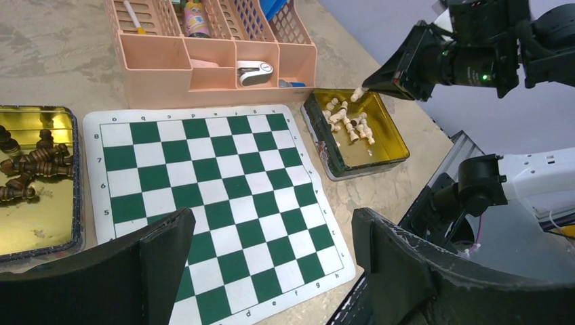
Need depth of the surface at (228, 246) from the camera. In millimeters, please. 400mm
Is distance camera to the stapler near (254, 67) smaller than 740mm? yep
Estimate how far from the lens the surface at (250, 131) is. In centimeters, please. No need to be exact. 50cm
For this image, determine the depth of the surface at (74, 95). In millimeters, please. 409mm
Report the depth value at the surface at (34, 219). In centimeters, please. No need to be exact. 33cm
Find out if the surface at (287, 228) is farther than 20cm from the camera yep
